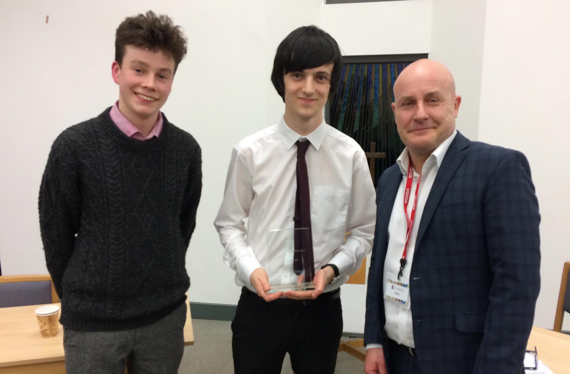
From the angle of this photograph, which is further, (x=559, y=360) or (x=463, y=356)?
(x=559, y=360)

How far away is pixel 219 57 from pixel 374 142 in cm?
179

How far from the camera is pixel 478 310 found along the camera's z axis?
3.64ft

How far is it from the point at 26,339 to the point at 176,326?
75cm

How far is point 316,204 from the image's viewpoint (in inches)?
62.1

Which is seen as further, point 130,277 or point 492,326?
point 130,277

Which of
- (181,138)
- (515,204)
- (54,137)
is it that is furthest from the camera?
(54,137)

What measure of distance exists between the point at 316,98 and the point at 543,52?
238 cm

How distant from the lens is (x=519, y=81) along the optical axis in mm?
2865

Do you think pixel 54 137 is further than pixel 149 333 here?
Yes

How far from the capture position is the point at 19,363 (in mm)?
1436

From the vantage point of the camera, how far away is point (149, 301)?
4.25 feet

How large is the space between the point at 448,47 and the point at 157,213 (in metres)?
3.13

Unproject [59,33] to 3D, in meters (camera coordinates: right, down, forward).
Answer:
(-2.02, -1.37, 3.29)

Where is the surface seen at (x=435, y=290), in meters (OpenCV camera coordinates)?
(0.47, 0.32, 1.14)

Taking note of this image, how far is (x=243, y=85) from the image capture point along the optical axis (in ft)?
10.7

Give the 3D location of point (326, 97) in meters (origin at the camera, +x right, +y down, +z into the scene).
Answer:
(0.18, -0.38, 1.56)

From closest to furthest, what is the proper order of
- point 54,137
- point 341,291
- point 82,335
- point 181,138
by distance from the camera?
point 82,335
point 181,138
point 341,291
point 54,137

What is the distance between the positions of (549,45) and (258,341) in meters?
3.05

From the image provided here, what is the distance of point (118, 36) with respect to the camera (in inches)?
52.4

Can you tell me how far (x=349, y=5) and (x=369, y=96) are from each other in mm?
915

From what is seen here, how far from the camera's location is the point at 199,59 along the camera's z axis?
327 cm

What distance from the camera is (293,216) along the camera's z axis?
1581mm
